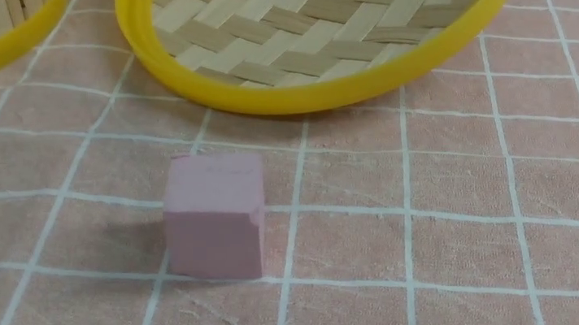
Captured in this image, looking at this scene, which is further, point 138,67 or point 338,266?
point 138,67

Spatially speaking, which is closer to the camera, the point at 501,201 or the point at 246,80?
the point at 501,201

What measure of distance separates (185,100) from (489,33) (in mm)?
180

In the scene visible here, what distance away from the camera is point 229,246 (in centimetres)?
27.1

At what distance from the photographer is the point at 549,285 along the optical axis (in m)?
0.275

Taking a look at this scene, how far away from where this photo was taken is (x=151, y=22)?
0.420 metres

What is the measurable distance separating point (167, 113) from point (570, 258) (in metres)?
0.199

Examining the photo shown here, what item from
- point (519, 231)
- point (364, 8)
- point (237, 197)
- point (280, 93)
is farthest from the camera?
point (364, 8)

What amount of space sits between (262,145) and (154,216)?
63 millimetres

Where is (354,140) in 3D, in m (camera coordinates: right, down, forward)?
(0.031, -0.011, 0.351)

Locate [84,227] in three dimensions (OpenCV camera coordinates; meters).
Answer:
(-0.082, 0.026, 0.306)

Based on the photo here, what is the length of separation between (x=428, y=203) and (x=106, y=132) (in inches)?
6.01

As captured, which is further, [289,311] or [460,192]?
[460,192]

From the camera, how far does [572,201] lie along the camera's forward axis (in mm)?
313

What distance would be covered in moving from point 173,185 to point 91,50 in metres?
0.166

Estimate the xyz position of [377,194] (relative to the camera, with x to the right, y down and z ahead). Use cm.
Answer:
(3.8, 1.4, 31.7)

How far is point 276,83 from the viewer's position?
36.3cm

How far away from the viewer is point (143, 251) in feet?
0.970

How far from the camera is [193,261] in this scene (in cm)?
27.7

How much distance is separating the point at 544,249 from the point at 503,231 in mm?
18

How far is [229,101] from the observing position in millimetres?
353

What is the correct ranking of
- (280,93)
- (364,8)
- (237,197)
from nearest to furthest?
(237,197)
(280,93)
(364,8)

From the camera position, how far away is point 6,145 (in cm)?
34.8
